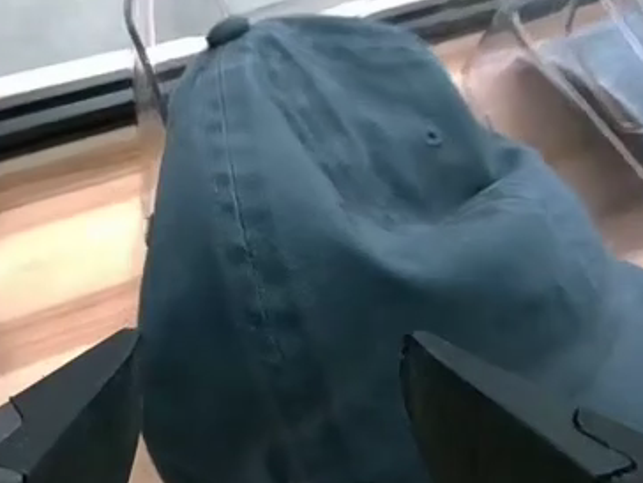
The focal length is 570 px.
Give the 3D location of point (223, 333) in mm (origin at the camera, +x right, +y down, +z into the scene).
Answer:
(-23, 22, 134)

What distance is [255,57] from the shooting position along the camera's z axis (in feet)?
0.56

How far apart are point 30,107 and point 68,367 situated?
222mm

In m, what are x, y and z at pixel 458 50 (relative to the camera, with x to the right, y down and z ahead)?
(0.083, -0.119, 0.378)

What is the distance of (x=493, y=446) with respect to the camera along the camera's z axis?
8.1 centimetres

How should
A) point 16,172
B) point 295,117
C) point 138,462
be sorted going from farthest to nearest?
1. point 16,172
2. point 138,462
3. point 295,117

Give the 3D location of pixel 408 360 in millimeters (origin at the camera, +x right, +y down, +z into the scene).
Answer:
(16, 22, 108)

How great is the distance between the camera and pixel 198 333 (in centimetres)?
13.4

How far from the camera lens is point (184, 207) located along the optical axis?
0.14 meters

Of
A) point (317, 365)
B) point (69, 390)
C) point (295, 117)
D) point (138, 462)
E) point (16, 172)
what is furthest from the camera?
point (16, 172)

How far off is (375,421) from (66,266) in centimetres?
16.4

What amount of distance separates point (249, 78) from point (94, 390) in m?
0.11

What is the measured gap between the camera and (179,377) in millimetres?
135

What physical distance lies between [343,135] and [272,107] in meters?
0.02

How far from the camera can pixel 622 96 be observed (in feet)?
0.98

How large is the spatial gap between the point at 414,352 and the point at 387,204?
68mm

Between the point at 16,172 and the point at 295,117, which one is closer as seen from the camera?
the point at 295,117

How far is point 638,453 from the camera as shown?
2.72 inches

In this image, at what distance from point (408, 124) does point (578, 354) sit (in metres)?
0.08

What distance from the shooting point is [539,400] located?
0.08 meters

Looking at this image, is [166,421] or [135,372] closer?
[135,372]

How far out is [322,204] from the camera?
0.14m

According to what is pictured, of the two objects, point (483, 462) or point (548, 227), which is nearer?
point (483, 462)
